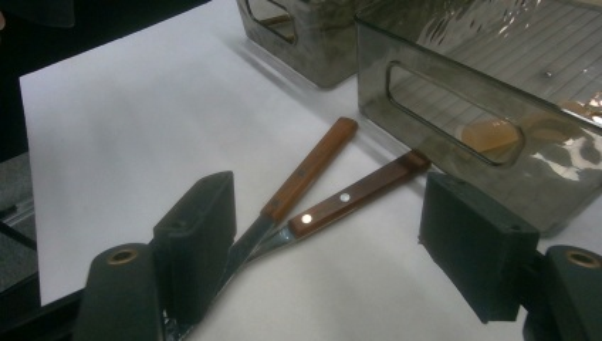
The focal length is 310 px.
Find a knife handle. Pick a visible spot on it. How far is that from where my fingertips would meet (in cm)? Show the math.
Where the fingertips would meet: at (324, 188), depth: about 11.2 cm
Knife handle: at (395, 174), depth: about 19.2 cm
Ahead = object depth - fingertip depth = 19.2 - 11.2 = 8.0 cm
Right of the fingertips: about 5.0 cm
Down from the fingertips: about -0.4 cm
Straight-line distance = sqrt(ahead^2 + right^2 + down^2) = sqrt(8.0^2 + 5.0^2 + (-0.4)^2) = 9.4 cm
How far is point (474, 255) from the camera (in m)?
0.08
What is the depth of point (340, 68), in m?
0.26
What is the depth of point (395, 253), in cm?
17.1
